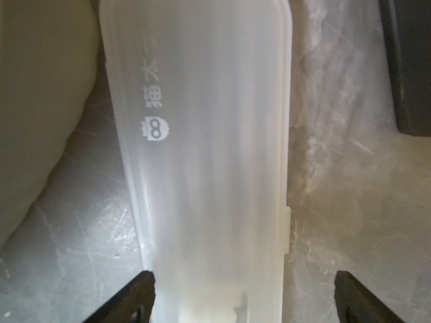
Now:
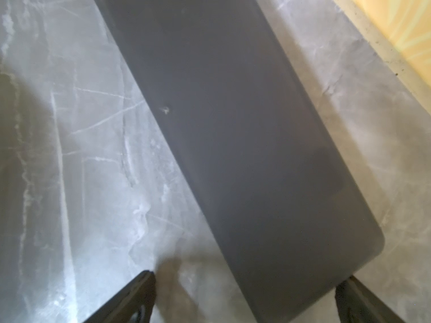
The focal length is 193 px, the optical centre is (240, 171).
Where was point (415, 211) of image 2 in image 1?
out of view
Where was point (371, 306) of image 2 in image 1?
on the gripper
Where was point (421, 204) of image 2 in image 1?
out of view
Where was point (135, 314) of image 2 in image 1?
on the gripper
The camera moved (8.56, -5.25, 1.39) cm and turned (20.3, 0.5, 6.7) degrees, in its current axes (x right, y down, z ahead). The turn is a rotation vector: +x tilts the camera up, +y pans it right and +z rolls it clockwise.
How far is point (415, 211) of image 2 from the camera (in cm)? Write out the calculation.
Match in image 1: out of view, so can't triangulate
Estimated depth ≈ 11.9 cm
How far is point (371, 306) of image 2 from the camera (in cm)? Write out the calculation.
Match in image 1: it moves with the camera, so can't triangulate
Estimated depth ≈ 7.1 cm
